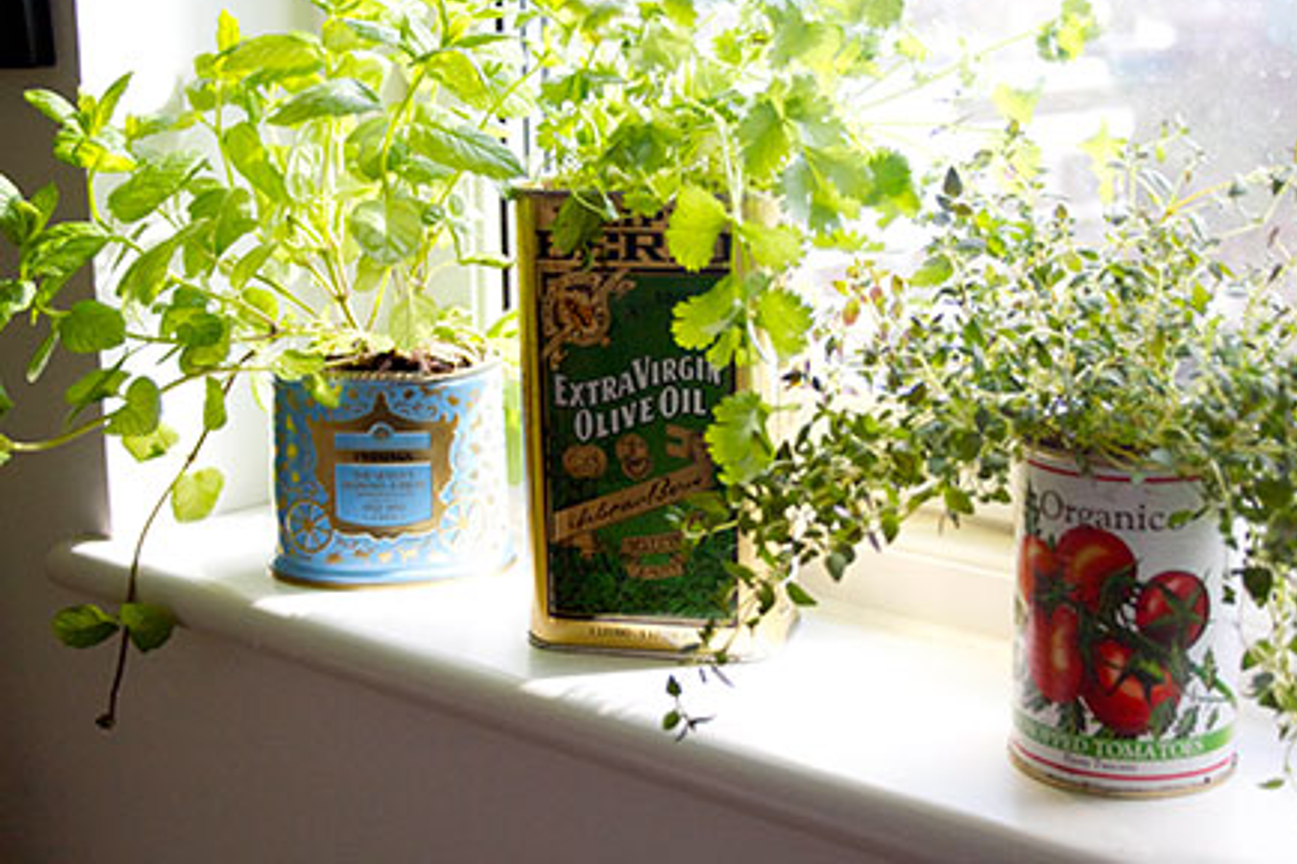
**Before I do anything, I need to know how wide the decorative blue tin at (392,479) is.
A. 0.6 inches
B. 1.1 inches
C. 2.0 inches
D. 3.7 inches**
D

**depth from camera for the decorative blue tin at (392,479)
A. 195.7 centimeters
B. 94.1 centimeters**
B

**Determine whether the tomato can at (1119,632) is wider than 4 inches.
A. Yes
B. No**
B

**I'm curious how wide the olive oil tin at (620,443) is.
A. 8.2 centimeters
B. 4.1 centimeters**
A

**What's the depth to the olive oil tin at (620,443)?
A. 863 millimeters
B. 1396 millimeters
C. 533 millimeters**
A

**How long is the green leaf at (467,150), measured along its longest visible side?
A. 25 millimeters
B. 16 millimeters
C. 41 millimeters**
C

